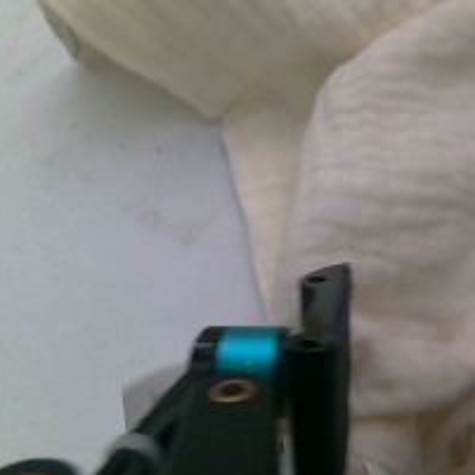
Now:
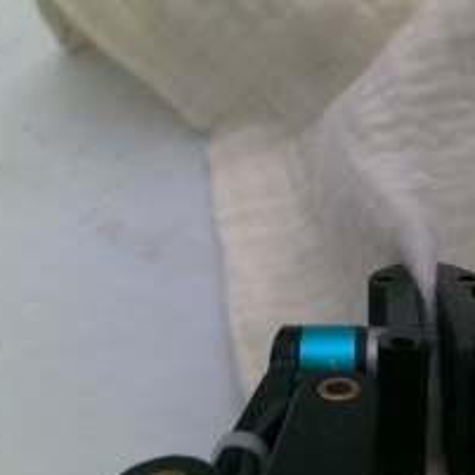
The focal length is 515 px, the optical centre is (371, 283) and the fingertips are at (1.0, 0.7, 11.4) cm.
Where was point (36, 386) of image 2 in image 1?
[88, 359]
